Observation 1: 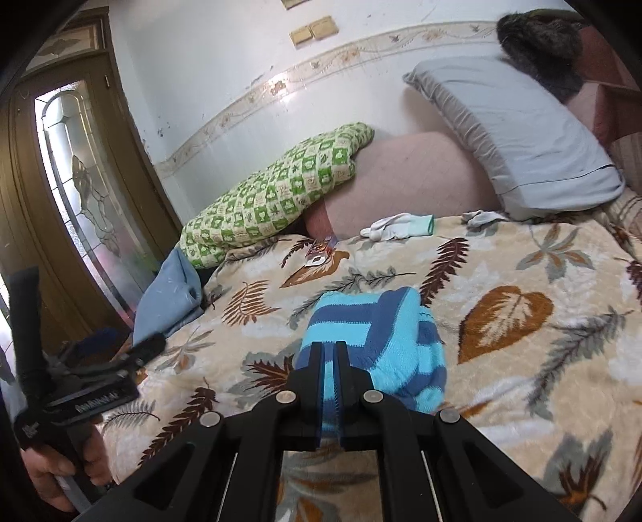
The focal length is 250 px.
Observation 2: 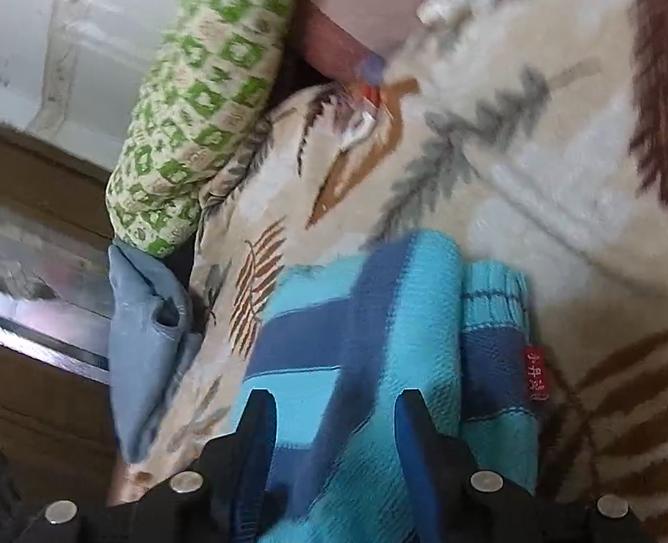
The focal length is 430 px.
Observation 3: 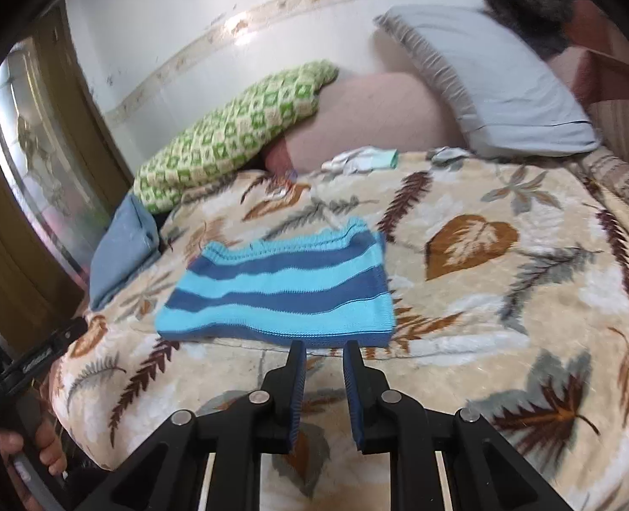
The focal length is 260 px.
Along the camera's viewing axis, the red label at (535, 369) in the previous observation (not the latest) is 142 mm out.
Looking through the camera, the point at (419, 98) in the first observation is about 610 mm away.
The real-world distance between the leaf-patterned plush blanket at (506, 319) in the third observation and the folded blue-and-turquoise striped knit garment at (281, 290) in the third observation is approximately 258 mm.
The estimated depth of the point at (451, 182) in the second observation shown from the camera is 257 mm.
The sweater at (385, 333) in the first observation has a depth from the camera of 246 mm.
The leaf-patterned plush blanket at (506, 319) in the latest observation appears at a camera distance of 205 mm.
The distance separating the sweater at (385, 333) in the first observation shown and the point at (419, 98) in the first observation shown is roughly 801 mm.
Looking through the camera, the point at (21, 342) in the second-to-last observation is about 906 mm away.
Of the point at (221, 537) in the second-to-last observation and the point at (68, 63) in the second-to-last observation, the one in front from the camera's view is the point at (221, 537) in the second-to-last observation.
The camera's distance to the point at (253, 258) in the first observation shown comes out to 701 mm.
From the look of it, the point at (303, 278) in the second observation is 244 mm from the camera.
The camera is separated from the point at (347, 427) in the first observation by 65 mm.
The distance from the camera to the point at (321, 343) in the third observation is 242 mm.
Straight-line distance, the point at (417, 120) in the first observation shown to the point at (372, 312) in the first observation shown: 739 mm.
